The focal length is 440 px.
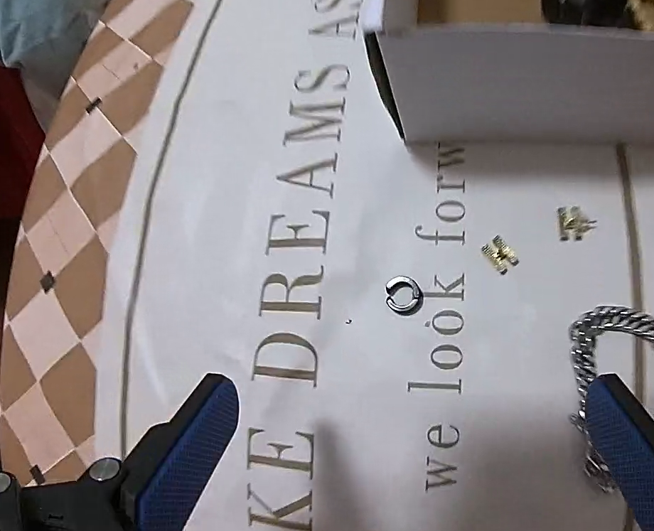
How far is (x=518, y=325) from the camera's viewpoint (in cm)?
14.7

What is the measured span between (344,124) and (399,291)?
0.265ft

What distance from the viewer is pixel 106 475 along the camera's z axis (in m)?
0.07

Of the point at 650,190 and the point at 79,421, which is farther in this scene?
the point at 79,421

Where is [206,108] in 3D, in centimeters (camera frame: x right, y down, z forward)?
(-6.8, -8.3, 22.1)

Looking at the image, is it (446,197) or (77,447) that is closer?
(446,197)

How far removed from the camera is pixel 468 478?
13.9 cm

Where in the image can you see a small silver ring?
[403,296]

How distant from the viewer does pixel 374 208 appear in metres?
0.17

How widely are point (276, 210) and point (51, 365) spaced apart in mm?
166

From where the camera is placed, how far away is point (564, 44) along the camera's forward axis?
101 mm

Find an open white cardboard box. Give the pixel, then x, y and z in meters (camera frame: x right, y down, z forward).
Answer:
(613,93), at (0.096, -0.060, 0.117)

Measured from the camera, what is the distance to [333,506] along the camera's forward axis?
151 mm

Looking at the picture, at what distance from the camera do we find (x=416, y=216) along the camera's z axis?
16.9 centimetres

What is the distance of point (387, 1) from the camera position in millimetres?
120

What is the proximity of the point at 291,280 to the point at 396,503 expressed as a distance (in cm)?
9.7

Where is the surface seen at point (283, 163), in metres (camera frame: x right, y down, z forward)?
(-0.020, -0.046, 0.195)

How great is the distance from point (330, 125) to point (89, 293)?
156mm

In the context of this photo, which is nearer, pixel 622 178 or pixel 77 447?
pixel 622 178

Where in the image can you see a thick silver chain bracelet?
(634, 338)
